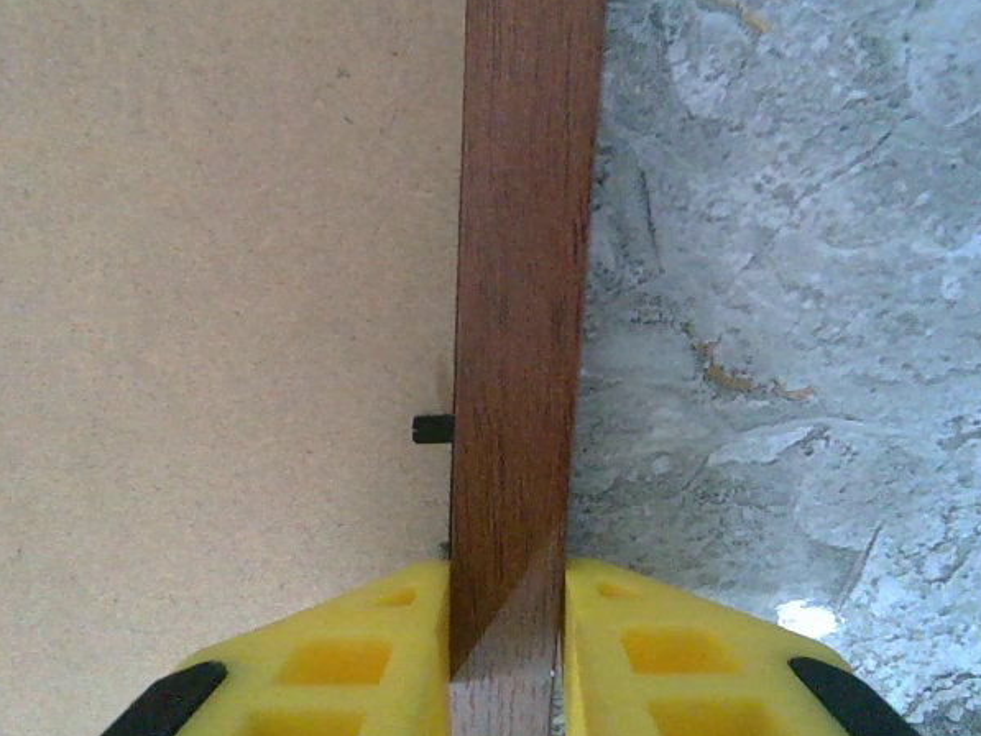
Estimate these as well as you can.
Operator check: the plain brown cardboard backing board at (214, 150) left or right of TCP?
Left
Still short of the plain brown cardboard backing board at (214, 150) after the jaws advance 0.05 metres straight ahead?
No
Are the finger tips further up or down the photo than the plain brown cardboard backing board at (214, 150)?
Down
